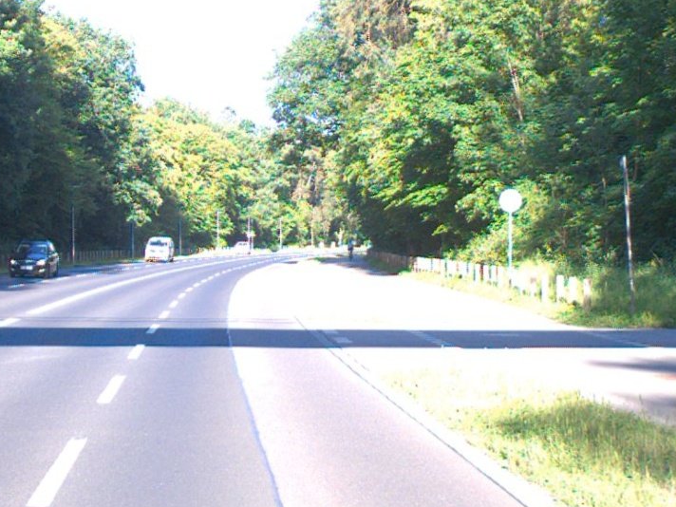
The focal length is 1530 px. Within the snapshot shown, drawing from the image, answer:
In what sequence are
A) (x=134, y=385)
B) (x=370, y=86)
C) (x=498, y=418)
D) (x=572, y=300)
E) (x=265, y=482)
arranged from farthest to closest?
(x=370, y=86) > (x=572, y=300) > (x=134, y=385) > (x=498, y=418) > (x=265, y=482)

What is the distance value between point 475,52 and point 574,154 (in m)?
5.20

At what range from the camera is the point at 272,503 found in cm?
924

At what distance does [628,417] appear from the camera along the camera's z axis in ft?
45.9

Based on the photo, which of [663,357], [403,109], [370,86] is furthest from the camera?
[370,86]

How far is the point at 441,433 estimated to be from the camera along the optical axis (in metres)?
13.2

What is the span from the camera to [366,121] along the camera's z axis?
73.2m

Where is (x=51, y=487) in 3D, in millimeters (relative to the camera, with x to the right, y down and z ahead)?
(-1826, 1422, 9681)

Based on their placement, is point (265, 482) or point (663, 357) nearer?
point (265, 482)

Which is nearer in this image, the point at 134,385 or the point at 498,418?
the point at 498,418

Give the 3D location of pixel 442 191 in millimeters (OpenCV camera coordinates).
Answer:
(4291, -2450, 63756)

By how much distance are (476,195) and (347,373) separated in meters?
36.6

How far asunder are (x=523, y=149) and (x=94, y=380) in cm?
4316

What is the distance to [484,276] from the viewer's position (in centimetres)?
4895

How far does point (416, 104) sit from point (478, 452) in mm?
53592

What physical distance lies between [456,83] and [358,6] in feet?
51.7

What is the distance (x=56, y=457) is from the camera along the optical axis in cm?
1094

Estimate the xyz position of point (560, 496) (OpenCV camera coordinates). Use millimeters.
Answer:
(1424, 1483, 9994)

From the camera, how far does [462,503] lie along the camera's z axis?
9.48 meters

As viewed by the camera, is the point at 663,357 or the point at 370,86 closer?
the point at 663,357

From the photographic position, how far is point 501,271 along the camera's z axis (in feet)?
148

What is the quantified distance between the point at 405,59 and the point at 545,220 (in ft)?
57.3

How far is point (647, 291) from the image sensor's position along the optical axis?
1310 inches
